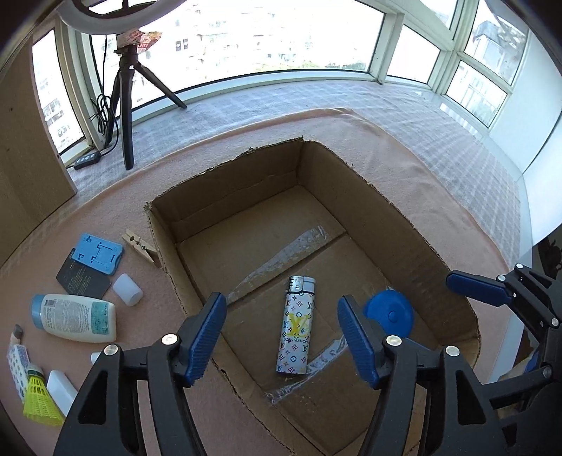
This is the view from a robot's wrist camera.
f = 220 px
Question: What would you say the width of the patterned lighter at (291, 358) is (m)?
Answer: 0.022 m

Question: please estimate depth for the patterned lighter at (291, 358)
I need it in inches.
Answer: 5.6 in

